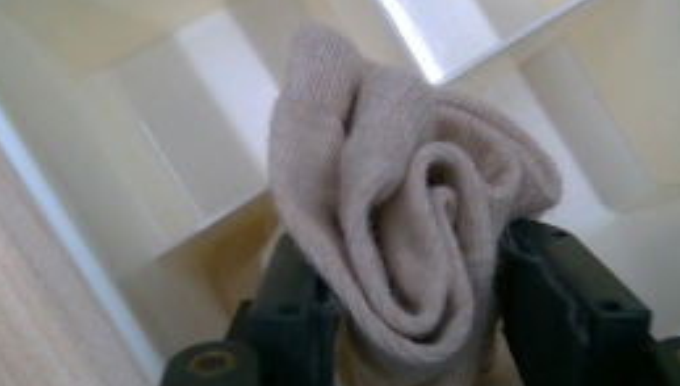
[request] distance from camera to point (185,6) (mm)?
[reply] 154 mm
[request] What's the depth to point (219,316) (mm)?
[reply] 141 mm
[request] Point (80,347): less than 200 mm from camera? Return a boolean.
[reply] True
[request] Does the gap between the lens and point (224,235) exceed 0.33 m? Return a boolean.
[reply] False
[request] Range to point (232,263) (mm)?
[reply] 152 mm
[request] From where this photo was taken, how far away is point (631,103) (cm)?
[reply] 16.0 cm
